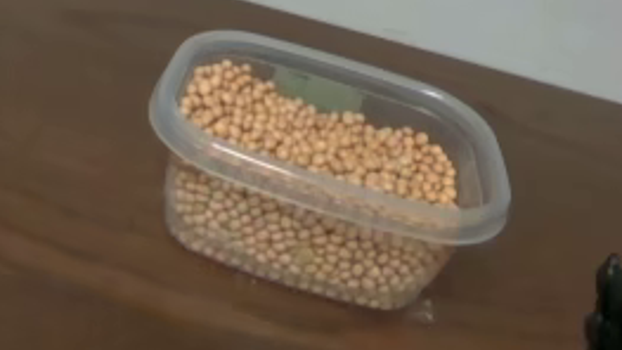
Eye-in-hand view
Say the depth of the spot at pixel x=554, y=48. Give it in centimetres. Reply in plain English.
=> It's about 62.5 centimeters away.
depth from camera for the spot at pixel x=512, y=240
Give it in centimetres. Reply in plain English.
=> Around 45.3 centimeters.
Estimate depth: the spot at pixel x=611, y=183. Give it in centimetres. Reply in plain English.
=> 54.4 centimeters from the camera.
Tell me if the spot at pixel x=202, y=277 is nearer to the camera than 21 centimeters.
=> nope
